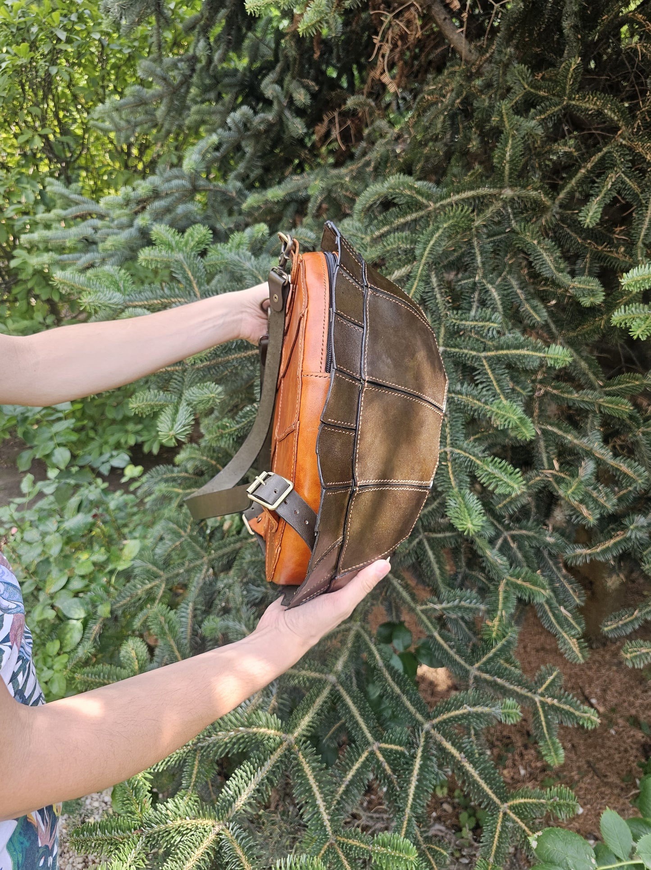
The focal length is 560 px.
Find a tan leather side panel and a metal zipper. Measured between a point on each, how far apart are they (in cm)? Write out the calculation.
Tan leather side panel: at (299, 407), depth ~ 50.8 cm
Metal zipper: at (331, 312), depth ~ 51.7 cm
Difference across the image ~ 9.2 cm
Depth difference = 51.7 - 50.8 = 0.9 cm
Total distance = sqrt(difference across the image**2 + depth difference**2) = sqrt(9.2**2 + 0.9**2) = 9.2 cm
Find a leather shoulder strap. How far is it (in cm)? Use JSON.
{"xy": [256, 440], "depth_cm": 66.9}
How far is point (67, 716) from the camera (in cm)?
41.5
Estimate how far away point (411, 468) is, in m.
0.595
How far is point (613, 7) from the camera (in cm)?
67.4
